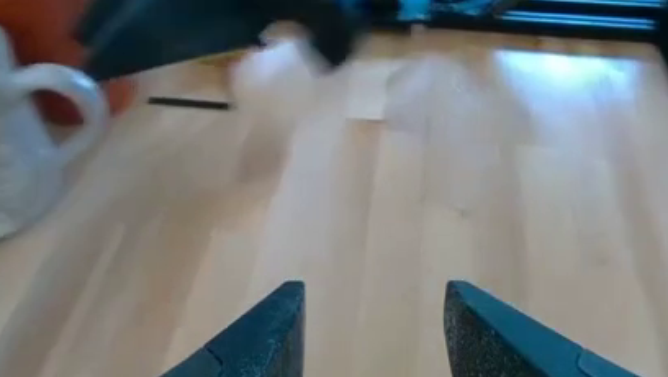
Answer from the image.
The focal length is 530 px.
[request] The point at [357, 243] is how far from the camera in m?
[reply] Roughly 0.485 m from the viewpoint.
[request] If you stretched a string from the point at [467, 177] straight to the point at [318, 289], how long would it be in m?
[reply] About 0.197 m, straight-line.
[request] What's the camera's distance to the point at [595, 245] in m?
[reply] 0.484 m from the camera.
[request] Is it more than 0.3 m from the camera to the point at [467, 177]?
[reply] yes
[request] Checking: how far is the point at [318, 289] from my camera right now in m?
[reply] Approximately 0.453 m.
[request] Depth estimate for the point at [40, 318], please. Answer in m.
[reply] It's 0.433 m away.
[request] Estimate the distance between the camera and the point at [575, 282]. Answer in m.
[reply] Depth: 0.457 m.
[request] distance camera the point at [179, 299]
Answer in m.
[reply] That's 0.445 m.
